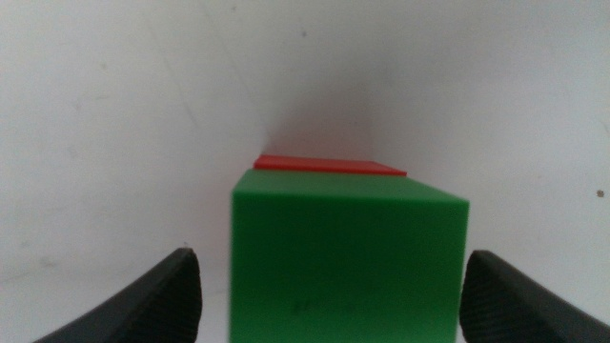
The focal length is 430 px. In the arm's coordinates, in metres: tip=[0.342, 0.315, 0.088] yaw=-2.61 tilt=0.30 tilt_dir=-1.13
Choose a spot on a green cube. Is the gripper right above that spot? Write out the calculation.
Green cube: at (348, 252)
Going straight down, the gripper lands at: (329, 285)
Gap right in the image ≈ 0.003 m
Gap up in the image ≈ 0.013 m
Image right, in the arm's axes = (cos(yaw), sin(yaw)) = (cos(-2.61), sin(-2.61)) = (-0.862, -0.507)
Image up, in the arm's axes = (-sin(yaw), cos(yaw)) = (0.507, -0.862)
Move = gap right × image right + gap up × image up = 0.003 × (-0.862, -0.507) + 0.013 × (0.507, -0.862) = (0.004, -0.013) m
Target = tip + move = (0.342, 0.315) + (0.004, -0.013) = (0.346, 0.302) m
Distance to move = √(0.004² + (-0.013)²) = 0.014 m
Lined up (within 0.02 m)? 0.014 < 0.02, so yes
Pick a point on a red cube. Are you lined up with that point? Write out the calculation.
Red cube: at (328, 166)
Going straight down, the gripper lands at: (329, 285)
Gap right in the image ≈ 0.003 m
Gap up in the image ≈ 0.031 m
Image right, in the arm's axes = (cos(yaw), sin(yaw)) = (cos(-2.61), sin(-2.61)) = (-0.862, -0.507)
Image up, in the arm's axes = (-sin(yaw), cos(yaw)) = (0.507, -0.862)
Move = gap right × image right + gap up × image up = 0.003 × (-0.862, -0.507) + 0.031 × (0.507, -0.862) = (0.013, -0.028) m
Target = tip + move = (0.342, 0.315) + (0.013, -0.028) = (0.355, 0.287) m
Distance to move = √(0.013² + (-0.028)²) = 0.031 m
Lined up (within 0.02 m)? 0.031 ≥ 0.02, so no
